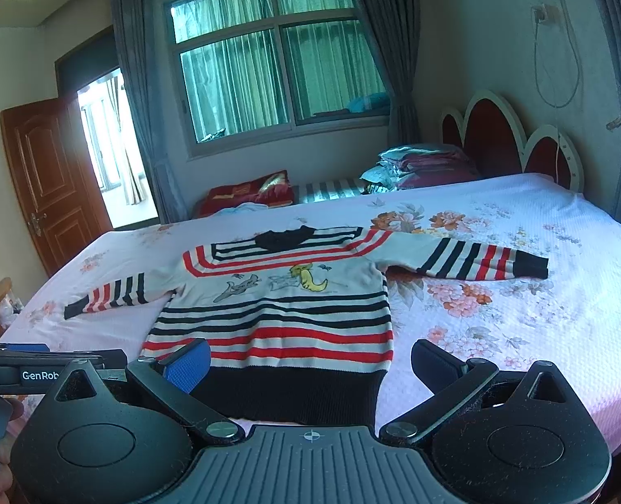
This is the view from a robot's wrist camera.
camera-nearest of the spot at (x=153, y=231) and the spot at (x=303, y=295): the spot at (x=303, y=295)
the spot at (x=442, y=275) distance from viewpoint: 55.1 cm
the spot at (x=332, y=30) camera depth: 198.3 cm
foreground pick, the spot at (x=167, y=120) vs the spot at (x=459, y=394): the spot at (x=459, y=394)
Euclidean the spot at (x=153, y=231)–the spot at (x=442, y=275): 97.4 cm
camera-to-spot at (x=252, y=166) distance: 228.9 cm
